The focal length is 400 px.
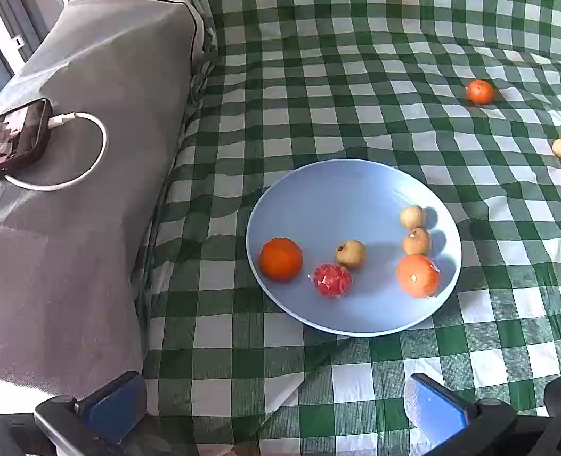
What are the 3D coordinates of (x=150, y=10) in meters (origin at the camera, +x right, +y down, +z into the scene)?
(-0.158, -0.275, 0.423)

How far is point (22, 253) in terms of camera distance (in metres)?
0.222

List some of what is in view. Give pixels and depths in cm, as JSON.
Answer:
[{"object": "grey covered cushion", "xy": [76, 191], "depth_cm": 26.6}, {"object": "red fruit", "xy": [332, 279], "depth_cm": 31.6}, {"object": "light blue plate", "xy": [343, 191], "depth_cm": 39.6}, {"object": "loose orange", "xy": [480, 91], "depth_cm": 47.9}]

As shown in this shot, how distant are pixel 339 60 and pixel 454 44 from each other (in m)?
0.210

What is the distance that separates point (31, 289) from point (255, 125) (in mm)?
339

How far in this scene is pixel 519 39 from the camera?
570mm

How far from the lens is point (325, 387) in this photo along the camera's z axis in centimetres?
28.7

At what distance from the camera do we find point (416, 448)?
0.256 m

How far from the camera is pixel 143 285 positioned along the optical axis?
13.49 inches

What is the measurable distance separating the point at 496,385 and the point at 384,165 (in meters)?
0.236

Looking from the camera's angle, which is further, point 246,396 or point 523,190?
point 523,190

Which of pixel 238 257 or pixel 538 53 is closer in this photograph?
pixel 238 257

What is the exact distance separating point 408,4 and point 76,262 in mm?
626

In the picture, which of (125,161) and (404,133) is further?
(404,133)

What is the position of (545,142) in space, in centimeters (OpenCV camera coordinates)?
(35.9, -12.9, 44.6)

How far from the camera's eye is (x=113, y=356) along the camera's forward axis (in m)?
0.252

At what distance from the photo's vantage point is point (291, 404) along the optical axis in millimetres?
282

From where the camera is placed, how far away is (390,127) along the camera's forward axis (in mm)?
474
